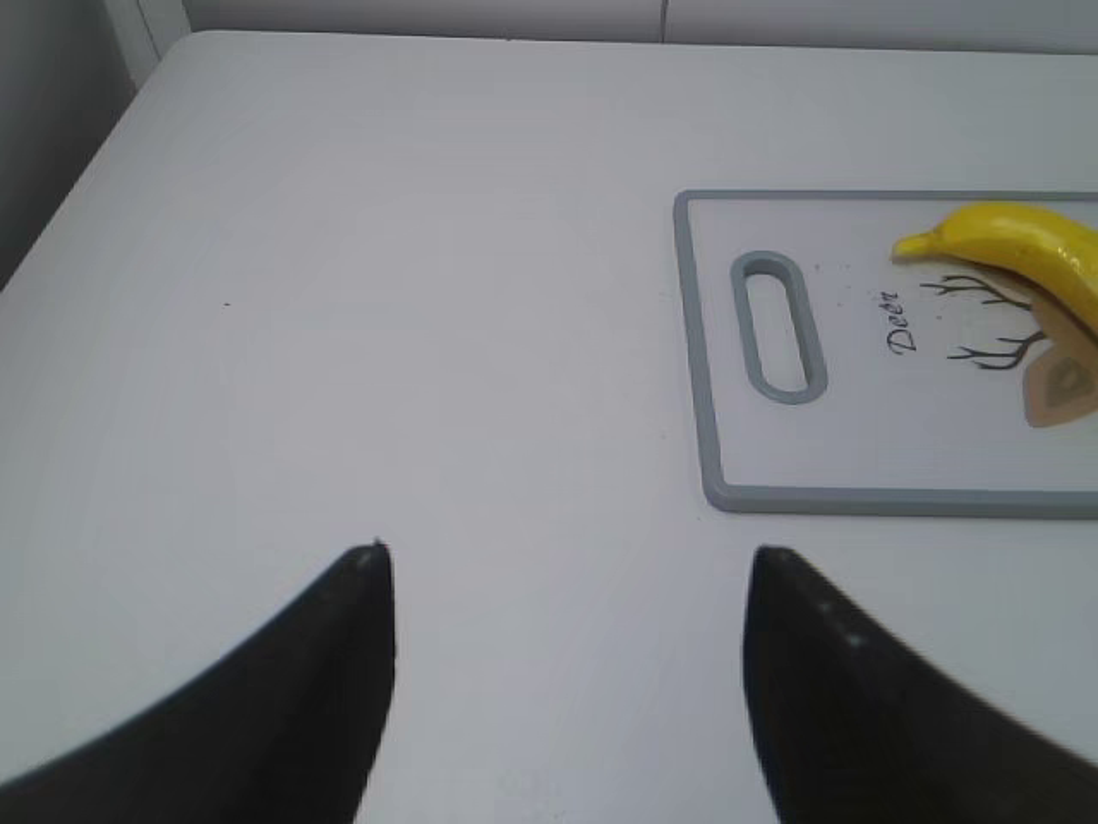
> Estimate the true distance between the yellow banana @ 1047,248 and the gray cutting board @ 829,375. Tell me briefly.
The yellow banana @ 1047,248 and the gray cutting board @ 829,375 are 5.5 inches apart.
